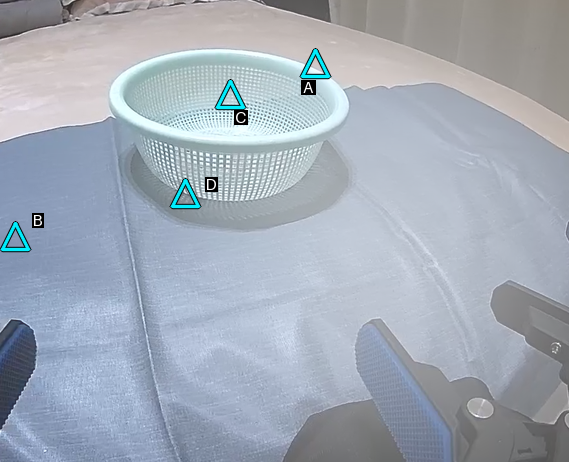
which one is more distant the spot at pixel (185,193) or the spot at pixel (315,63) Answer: The spot at pixel (315,63)
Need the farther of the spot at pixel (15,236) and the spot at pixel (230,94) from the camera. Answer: The spot at pixel (230,94)
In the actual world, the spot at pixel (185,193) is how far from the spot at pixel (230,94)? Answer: Roughly 0.157 m
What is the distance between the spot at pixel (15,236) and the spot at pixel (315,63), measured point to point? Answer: Roughly 0.550 m
